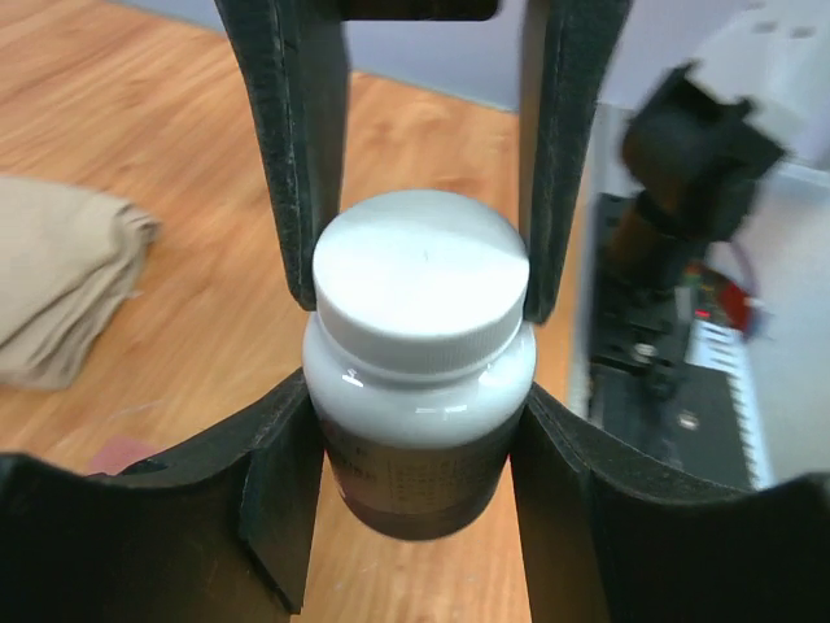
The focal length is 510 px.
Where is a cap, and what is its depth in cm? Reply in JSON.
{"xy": [422, 271], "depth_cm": 8.4}
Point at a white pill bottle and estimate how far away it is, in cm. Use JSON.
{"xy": [419, 344], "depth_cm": 7.7}
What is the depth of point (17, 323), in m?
0.26
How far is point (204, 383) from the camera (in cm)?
28.9
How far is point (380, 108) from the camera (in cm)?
52.4
